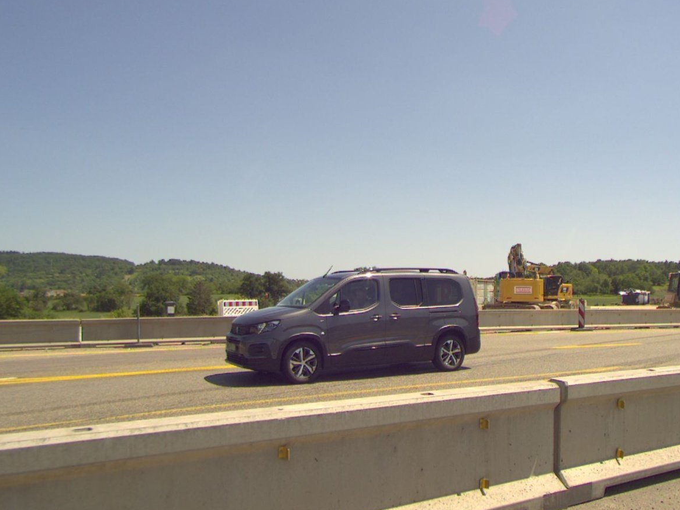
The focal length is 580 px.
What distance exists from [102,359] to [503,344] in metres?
9.34

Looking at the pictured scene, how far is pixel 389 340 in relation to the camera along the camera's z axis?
985 cm

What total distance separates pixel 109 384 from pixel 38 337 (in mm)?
9266

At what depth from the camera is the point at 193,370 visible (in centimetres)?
1002

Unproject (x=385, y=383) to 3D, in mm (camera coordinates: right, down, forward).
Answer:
(666, 1821, 8363)

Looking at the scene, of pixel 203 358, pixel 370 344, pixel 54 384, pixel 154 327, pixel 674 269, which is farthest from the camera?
pixel 674 269

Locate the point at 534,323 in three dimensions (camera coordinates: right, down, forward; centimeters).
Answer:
(757, 256, 2190)

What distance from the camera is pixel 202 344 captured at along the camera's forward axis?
51.6ft

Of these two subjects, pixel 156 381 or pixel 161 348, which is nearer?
pixel 156 381

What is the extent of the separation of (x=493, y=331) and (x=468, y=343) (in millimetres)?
8116

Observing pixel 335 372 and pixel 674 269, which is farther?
pixel 674 269

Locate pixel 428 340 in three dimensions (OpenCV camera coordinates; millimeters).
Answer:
(1631, 1506, 10395)

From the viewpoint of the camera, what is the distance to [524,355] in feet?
39.0

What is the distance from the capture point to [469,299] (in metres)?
10.9

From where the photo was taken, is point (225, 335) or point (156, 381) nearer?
point (156, 381)

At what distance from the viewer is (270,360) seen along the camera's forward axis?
9202 mm

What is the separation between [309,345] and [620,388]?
18.6 ft

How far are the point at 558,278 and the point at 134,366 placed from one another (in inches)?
1752

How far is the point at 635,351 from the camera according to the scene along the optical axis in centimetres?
1282

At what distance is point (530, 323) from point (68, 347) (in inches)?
626

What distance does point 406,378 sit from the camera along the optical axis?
357 inches

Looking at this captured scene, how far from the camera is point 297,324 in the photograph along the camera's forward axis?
921 cm

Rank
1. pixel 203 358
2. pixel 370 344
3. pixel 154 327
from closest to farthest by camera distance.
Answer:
pixel 370 344
pixel 203 358
pixel 154 327
